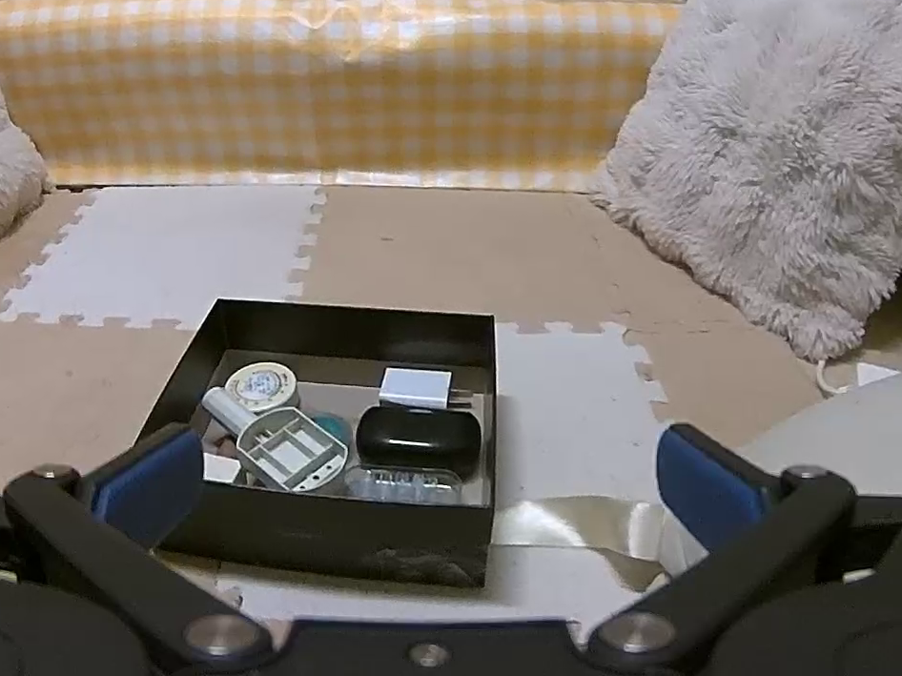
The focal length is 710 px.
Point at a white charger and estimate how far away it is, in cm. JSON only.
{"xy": [415, 385], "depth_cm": 48.9}
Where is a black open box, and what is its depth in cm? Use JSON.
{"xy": [230, 531], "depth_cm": 35.6}
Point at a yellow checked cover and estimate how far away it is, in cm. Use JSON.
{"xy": [325, 69], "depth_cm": 75.3}
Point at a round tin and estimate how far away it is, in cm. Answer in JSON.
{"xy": [259, 382], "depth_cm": 49.1}
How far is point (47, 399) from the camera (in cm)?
48.5
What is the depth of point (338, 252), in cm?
70.4
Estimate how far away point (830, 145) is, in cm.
53.6
